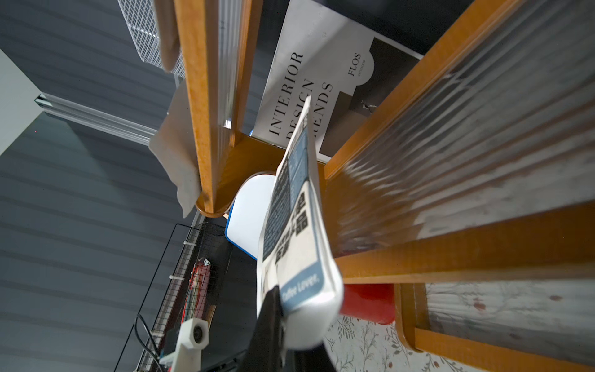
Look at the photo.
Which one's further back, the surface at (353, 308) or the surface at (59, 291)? The surface at (59, 291)
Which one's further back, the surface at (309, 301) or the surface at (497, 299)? The surface at (497, 299)
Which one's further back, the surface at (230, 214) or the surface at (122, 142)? The surface at (122, 142)
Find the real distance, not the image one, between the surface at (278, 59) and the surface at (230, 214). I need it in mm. 335 mm
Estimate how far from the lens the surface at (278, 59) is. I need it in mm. 266 mm
